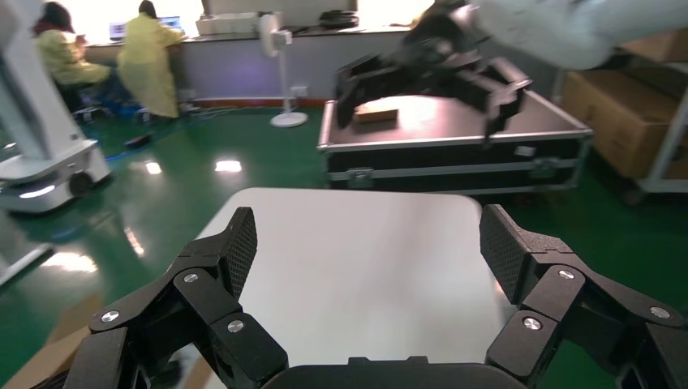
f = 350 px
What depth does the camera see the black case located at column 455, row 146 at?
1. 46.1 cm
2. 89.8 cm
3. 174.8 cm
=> 3
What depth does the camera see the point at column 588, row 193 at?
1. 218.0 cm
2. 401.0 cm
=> 1
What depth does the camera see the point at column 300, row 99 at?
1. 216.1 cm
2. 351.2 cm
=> 2
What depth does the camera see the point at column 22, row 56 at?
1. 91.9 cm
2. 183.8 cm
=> 2
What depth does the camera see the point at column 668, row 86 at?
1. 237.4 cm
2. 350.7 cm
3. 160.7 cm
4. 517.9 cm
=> 1
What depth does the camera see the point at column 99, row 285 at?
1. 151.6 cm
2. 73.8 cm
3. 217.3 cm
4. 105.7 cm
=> 1
